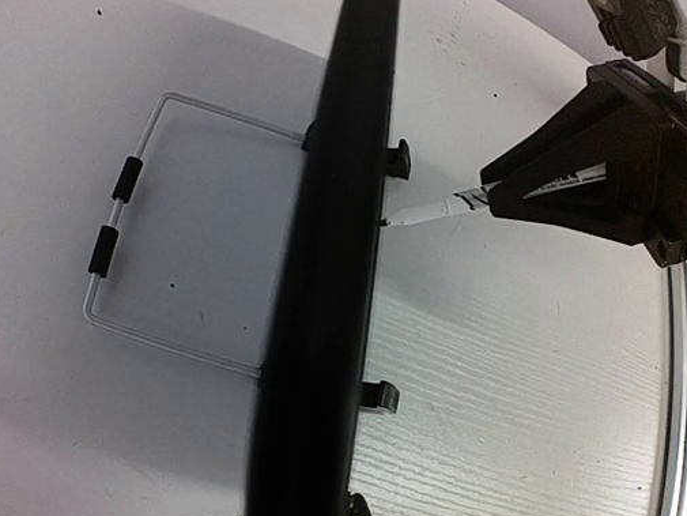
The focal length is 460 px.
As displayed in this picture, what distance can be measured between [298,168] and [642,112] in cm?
20.7

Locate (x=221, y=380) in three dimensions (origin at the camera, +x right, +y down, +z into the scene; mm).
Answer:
(-64, 64, 230)

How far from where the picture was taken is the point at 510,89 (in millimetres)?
411

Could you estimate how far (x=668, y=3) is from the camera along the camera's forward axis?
0.127 meters

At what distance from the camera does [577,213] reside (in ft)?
0.642

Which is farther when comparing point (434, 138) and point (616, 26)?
point (434, 138)

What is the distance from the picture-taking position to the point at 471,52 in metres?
0.416

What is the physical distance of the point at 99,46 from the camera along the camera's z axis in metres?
0.293

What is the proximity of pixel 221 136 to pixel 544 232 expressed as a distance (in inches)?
9.98

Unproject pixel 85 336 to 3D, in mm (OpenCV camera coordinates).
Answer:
(-137, 41, 216)

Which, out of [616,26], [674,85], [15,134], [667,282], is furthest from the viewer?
[667,282]

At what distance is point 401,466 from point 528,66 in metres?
0.415

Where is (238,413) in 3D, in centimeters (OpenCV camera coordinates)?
(-5.4, 8.0, 22.6)

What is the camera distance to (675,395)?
32.3cm

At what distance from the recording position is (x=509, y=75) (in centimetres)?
42.0

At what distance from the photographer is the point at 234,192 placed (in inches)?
10.90

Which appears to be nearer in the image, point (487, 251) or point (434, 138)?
point (487, 251)

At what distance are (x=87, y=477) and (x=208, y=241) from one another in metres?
0.147

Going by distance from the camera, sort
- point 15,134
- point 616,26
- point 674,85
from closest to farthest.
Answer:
point 616,26 < point 674,85 < point 15,134

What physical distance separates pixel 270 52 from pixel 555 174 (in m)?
0.245

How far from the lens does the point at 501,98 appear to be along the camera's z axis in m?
0.399

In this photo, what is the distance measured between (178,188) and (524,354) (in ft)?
0.815

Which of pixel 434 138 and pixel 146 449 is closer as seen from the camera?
pixel 146 449
